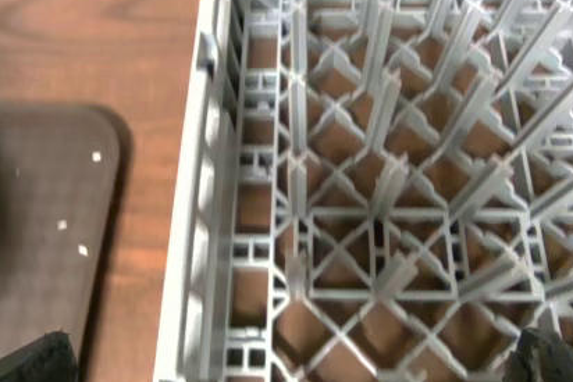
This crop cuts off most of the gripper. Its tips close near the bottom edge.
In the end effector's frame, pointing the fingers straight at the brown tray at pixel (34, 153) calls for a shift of 194 mm to the left and 36 mm down.
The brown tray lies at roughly 343 mm from the camera.
